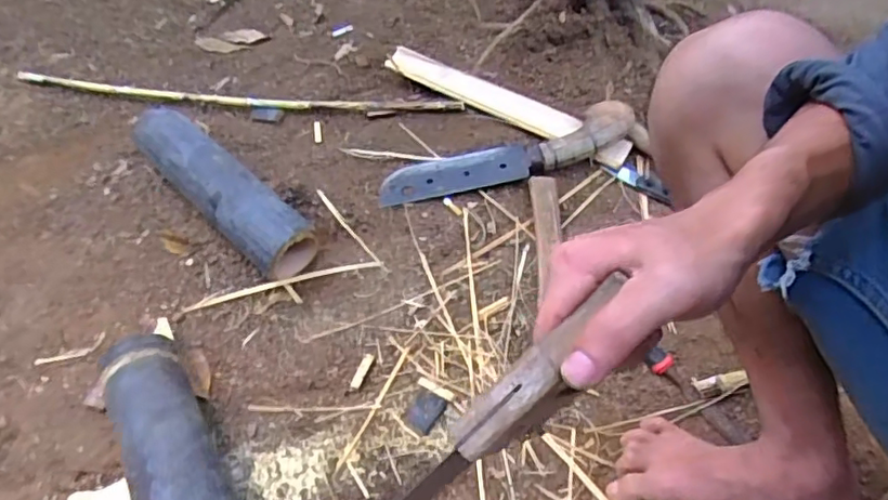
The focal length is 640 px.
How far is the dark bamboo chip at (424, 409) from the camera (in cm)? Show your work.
Edges: (437, 394), (412, 428)
Actual span ≈ 4.7 cm
Apparent span = √((437 − 412)² + (428 − 394)²) = 42 px
Depth = focal length × actual span ÷ apparent span = 640 × 4.7 ÷ 42 = 71.6 cm
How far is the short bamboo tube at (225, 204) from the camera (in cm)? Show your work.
Edges: (145, 111), (306, 268)
Actual span ≈ 29.4 cm
Apparent span = √((306 − 145)² + (268 − 111)²) = 225 px
Depth = focal length × actual span ÷ apparent span = 640 × 29.4 ÷ 225 = 83.6 cm
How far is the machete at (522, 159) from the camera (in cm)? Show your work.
Edges: (379, 202), (635, 116)
Actual span ≈ 38.2 cm
Apparent span = √((635 − 379)² + (202 − 116)²) = 270 px
Depth = focal length × actual span ÷ apparent span = 640 × 38.2 ÷ 270 = 90.5 cm
